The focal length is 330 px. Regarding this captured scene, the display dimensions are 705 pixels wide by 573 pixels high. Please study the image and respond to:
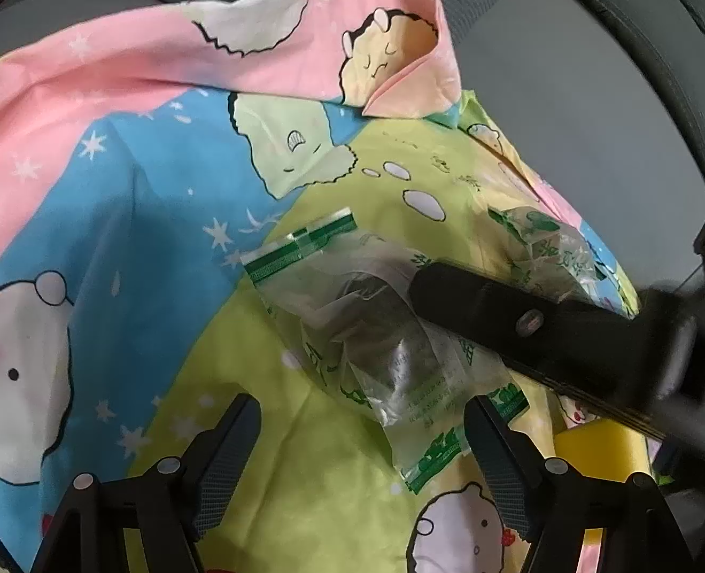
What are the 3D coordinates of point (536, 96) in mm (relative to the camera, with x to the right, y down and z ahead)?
(281, -304, 394)

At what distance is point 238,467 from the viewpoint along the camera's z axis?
0.285 ft

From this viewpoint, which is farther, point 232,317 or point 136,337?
point 232,317

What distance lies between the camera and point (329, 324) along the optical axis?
10.8cm

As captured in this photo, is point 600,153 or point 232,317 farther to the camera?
point 600,153

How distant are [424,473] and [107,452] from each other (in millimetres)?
122

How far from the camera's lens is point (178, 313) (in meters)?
0.127

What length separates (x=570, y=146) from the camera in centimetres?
42.1

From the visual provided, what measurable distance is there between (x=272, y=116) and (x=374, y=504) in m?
0.237

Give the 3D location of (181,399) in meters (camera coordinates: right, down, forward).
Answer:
(-0.066, 0.042, 0.110)

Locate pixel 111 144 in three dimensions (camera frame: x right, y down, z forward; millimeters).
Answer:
(-108, -66, 110)

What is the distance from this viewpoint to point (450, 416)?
0.103 metres

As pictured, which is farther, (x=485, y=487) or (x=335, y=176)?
(x=335, y=176)

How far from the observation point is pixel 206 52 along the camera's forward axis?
0.133m

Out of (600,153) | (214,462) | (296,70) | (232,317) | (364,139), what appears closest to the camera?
(214,462)

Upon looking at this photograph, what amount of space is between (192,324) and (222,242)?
0.053 m

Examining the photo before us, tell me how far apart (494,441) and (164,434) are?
0.371ft

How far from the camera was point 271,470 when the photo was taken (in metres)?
0.106

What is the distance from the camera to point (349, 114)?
0.292 metres

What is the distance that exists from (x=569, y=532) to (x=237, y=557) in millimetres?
105

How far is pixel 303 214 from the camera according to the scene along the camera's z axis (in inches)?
7.38

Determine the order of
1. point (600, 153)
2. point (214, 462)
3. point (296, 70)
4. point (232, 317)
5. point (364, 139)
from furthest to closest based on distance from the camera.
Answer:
1. point (600, 153)
2. point (364, 139)
3. point (296, 70)
4. point (232, 317)
5. point (214, 462)

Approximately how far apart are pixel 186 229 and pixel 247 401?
0.092m
